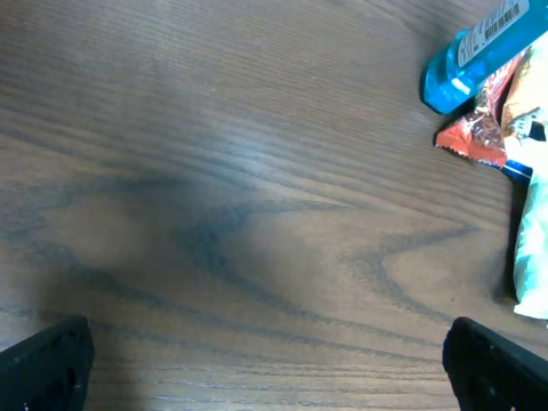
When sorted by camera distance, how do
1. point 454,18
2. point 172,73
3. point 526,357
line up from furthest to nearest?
point 454,18
point 172,73
point 526,357

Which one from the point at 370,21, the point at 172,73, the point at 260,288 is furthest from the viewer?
the point at 370,21

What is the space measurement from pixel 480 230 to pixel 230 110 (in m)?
0.21

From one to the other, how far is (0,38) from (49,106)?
4.9 centimetres

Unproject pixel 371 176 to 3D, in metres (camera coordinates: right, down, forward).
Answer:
(0.069, -0.021, 0.263)

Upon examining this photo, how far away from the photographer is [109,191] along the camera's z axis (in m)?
0.20

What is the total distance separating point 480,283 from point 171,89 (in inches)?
9.86

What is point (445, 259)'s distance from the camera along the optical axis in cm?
26.3

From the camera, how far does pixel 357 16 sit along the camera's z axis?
0.32 meters

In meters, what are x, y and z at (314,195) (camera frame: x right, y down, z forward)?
(0.026, -0.006, 0.241)

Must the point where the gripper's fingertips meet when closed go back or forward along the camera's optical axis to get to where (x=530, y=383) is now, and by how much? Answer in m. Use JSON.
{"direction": "back", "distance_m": 0.029}

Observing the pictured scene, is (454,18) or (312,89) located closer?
(312,89)

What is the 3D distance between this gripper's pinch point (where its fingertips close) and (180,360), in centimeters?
10.6

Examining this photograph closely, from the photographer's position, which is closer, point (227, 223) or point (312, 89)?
point (227, 223)

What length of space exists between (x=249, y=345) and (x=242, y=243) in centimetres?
5.5

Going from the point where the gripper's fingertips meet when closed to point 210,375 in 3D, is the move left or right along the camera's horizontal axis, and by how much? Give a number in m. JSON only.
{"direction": "left", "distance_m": 0.029}

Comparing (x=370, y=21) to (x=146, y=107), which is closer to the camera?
(x=146, y=107)

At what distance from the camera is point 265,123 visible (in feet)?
0.81

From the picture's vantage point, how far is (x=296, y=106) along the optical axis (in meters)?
0.26

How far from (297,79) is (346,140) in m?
0.06

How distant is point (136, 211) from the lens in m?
0.20

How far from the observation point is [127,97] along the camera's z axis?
0.22 metres

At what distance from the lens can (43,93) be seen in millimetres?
200

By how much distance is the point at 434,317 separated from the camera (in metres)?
0.24

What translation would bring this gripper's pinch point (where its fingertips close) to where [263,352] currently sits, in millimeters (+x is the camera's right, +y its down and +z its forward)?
(-3, 45, 103)

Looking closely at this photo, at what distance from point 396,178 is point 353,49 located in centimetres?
11.2

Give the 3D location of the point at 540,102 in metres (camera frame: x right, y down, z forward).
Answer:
(0.230, -0.089, 0.322)
